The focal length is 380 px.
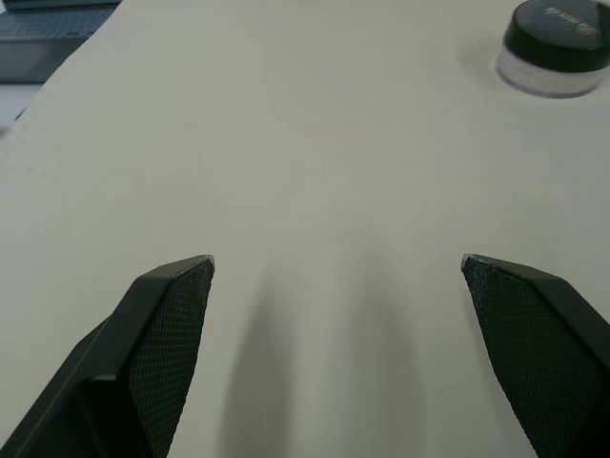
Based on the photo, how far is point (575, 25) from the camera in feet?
0.58

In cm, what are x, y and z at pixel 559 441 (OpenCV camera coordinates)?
(4.5, 3.7, 6.4)

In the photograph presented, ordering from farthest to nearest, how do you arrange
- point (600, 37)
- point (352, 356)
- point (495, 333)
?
point (600, 37) > point (352, 356) > point (495, 333)

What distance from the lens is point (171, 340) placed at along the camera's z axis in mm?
71

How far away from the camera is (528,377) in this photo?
7.3 centimetres

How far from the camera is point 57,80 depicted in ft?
0.85

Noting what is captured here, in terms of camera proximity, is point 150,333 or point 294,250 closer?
point 150,333

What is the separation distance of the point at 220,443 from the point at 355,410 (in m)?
0.04

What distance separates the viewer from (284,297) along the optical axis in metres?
0.14

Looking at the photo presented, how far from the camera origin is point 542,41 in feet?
0.57

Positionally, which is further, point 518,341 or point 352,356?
point 352,356

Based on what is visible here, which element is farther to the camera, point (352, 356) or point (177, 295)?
point (352, 356)

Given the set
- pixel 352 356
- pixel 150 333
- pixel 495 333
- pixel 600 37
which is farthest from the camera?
pixel 600 37

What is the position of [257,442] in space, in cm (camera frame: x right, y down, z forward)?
(-1.3, 6.3, 10.9)

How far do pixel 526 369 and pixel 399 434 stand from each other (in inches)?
1.82

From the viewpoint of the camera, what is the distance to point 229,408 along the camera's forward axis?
0.377ft

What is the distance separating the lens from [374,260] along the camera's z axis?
139 millimetres

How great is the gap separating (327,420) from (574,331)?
7.3 cm

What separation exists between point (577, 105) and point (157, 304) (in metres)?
0.21

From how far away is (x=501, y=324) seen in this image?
8.3 cm

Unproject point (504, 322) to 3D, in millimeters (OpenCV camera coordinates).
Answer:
(45, 21, 82)

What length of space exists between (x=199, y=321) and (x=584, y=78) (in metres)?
0.21

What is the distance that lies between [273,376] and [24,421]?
0.248 feet
